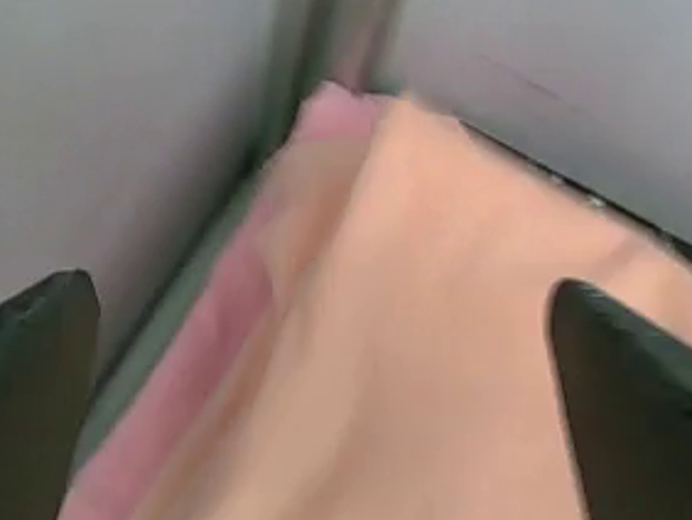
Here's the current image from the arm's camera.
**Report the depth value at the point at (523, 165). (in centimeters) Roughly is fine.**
The distance between the lens and the point at (523, 165) is 33 centimeters.

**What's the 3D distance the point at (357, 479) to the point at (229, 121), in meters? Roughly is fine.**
A string stretched from the point at (357, 479) to the point at (229, 121) would measure 0.11 meters.

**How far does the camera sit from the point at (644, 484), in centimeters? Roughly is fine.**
The point at (644, 484) sits 11 centimeters from the camera.

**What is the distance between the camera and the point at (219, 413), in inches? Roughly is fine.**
Measured from the camera, the point at (219, 413) is 11 inches away.

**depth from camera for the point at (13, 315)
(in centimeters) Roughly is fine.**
The camera is separated from the point at (13, 315) by 12 centimeters.

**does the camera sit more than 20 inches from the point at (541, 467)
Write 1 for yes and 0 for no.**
0

